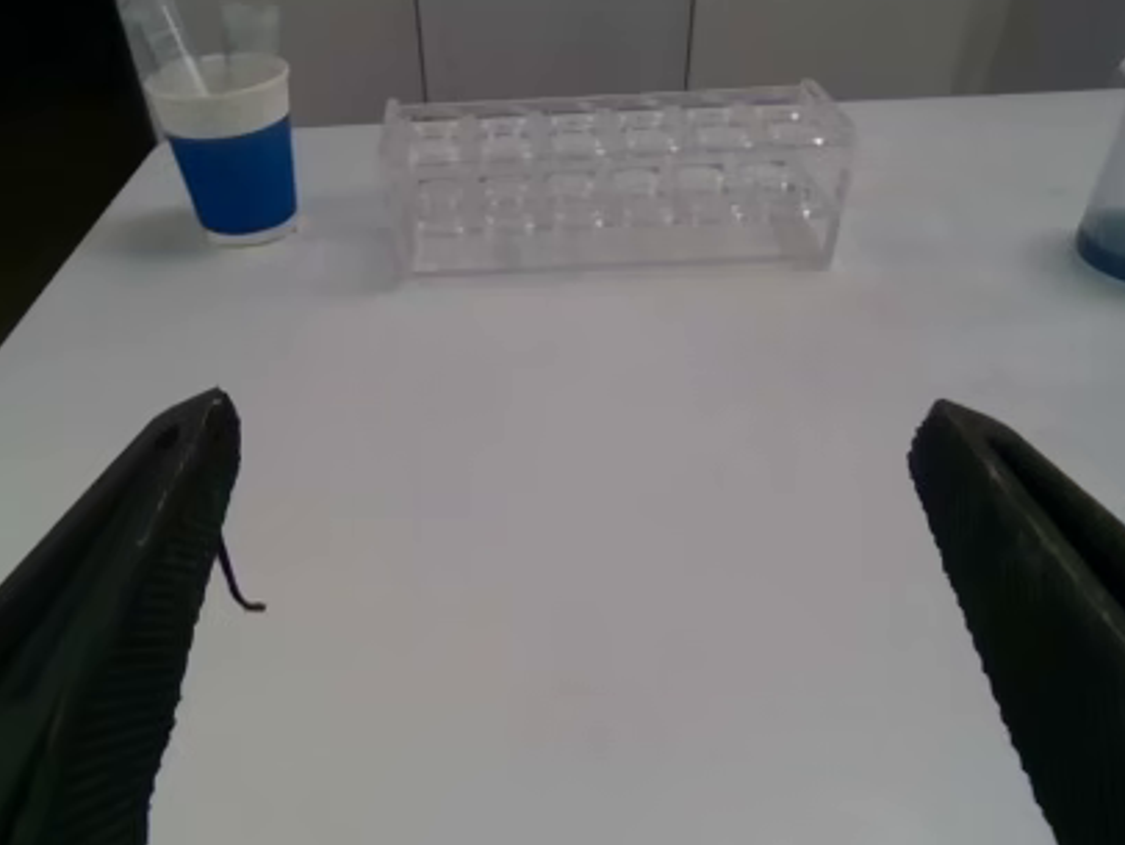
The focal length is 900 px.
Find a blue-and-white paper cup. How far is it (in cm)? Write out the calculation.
Pixel: (225, 126)
Edge pixels: (214, 58), (227, 243)
Size in the image = √((227 − 214)² + (243 − 58)²) = 185 px
Real size ≈ 10.4 cm
Depth = focal length × real size / size in the image = 900 × 10.4 / 185 = 50.6 cm
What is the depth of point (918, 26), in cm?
107.7
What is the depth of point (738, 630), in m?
0.30
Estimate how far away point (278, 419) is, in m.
0.41
